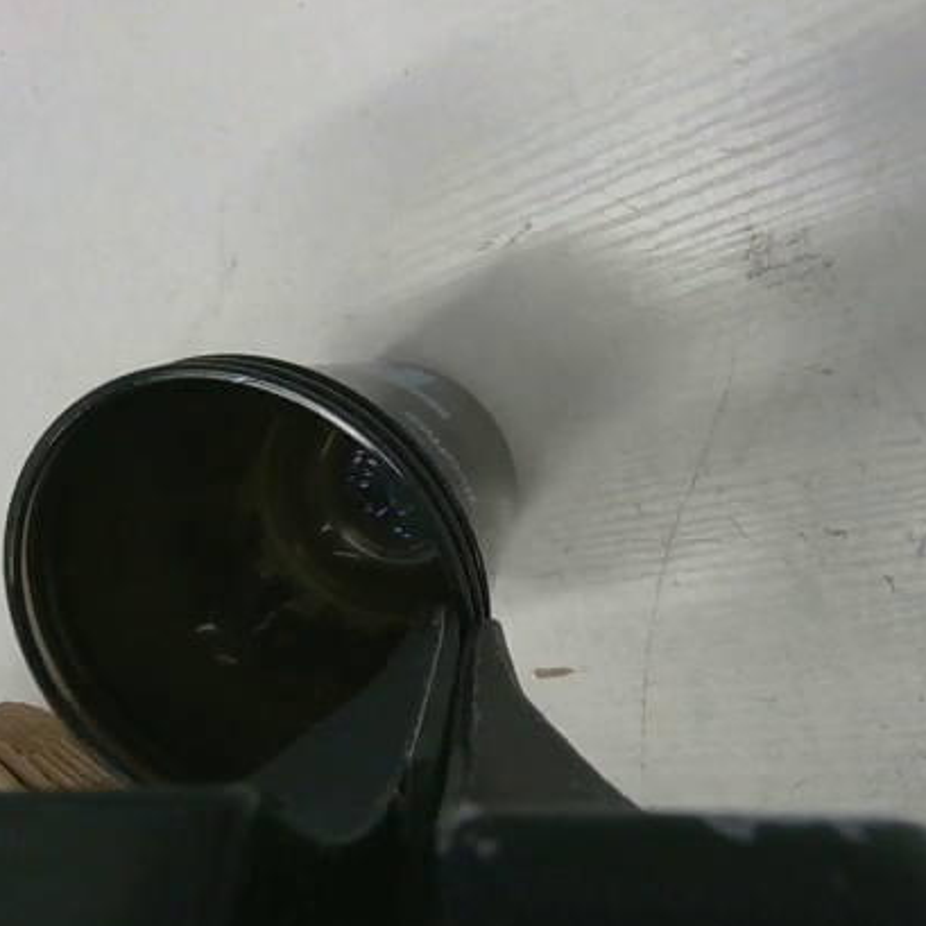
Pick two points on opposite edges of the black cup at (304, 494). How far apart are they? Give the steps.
True span ≈ 12.0 cm
Opposite edges: (34, 673), (463, 390)
Span in pixels = √((463 - 34)² + (673 - 390)²) = 514 px
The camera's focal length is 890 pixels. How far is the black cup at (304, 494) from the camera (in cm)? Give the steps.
Distance from the camera = focal length · true span / span in pixels = 890 · 12.0 / 514 = 20.8 cm
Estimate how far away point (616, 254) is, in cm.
21.1
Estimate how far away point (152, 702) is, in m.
0.185
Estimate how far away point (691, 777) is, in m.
0.257
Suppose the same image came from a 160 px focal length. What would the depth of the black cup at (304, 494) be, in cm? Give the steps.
Distance from the camera = focal length · true span / span in pixels = 160 · 12.0 / 514 = 3.7 cm
